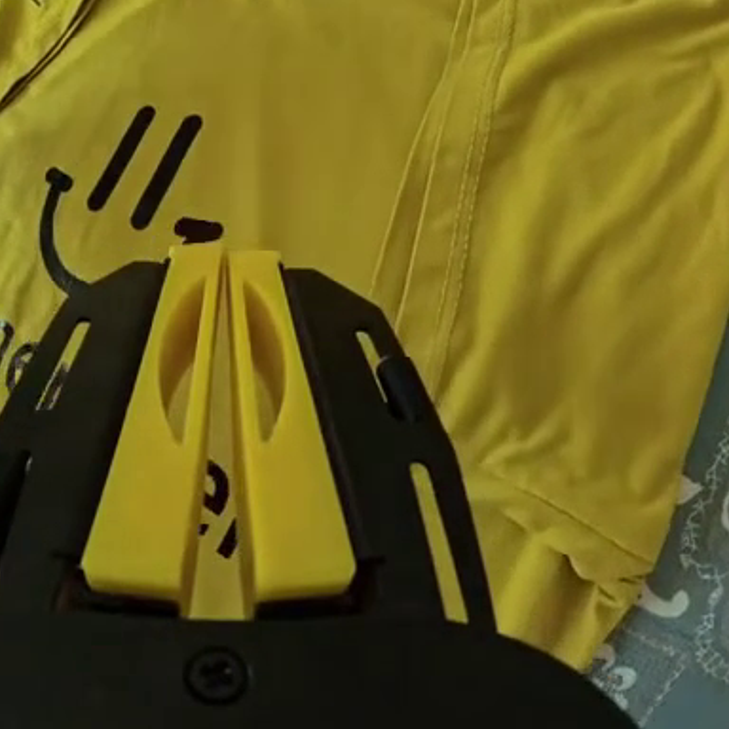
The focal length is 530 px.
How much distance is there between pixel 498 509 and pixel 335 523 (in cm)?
14.0

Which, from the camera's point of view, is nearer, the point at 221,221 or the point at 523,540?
the point at 523,540

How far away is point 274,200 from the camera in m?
0.241

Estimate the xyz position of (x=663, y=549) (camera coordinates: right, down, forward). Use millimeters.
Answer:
(119, 74, 193)

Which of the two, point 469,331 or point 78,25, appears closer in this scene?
point 469,331

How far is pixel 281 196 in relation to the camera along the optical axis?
0.790ft

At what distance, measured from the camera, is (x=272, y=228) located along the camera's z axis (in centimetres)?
23.9

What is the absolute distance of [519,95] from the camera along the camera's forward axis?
0.697 ft

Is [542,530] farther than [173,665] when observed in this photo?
Yes

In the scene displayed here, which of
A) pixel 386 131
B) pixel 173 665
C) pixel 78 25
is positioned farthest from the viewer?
pixel 78 25

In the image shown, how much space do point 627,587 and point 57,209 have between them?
33.7 cm

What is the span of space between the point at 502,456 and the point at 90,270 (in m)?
0.221

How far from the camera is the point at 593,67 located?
0.690ft

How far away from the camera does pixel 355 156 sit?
23.6 cm

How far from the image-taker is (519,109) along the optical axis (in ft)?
0.698

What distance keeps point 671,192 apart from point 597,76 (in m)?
0.061

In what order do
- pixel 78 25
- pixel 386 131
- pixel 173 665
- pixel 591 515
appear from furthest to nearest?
pixel 78 25
pixel 386 131
pixel 591 515
pixel 173 665

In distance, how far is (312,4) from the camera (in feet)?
0.831

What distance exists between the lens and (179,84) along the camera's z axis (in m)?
0.265

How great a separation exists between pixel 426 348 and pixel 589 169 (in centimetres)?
10.0

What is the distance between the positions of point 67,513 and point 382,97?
0.233 metres

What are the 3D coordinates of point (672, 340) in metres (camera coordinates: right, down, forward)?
(0.119, -0.004, 0.192)

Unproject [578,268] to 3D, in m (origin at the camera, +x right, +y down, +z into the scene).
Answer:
(0.085, -0.034, 0.203)
